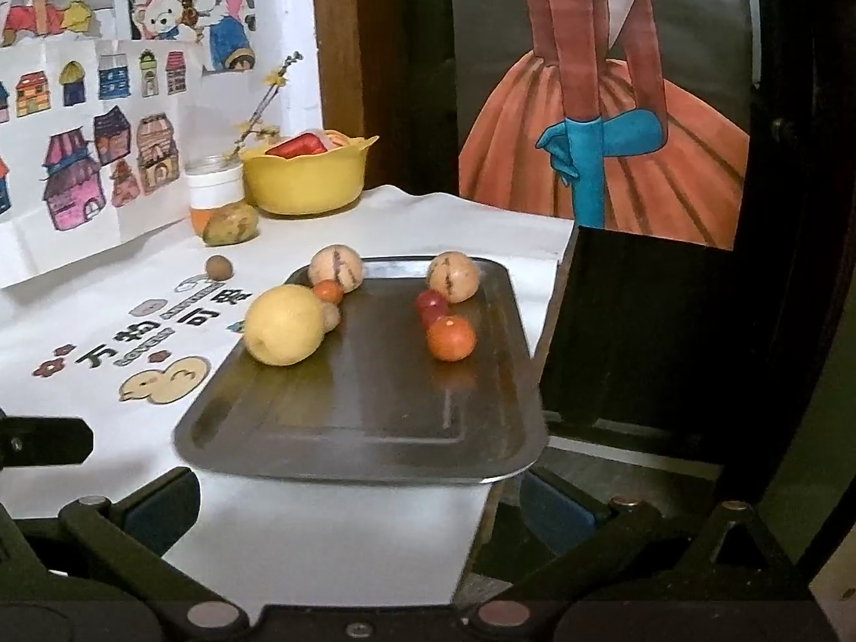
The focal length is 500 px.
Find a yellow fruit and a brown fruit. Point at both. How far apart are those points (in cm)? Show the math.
Yellow fruit: pixel (285, 318), depth ~ 32.5 cm
Brown fruit: pixel (451, 273), depth ~ 39.7 cm
Offset across the image ~ 13.1 cm
Depth offset = 39.7 - 32.5 = 7.2 cm
Total distance = sqrt(offset across the image**2 + depth offset**2) = sqrt(13.1**2 + 7.2**2) = 14.9 cm
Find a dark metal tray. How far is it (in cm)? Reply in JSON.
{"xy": [370, 408], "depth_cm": 29.8}
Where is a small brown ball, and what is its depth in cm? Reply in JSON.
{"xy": [219, 267], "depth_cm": 49.9}
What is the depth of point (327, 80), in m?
0.749
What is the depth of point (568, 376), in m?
1.087
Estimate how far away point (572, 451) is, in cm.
115.0
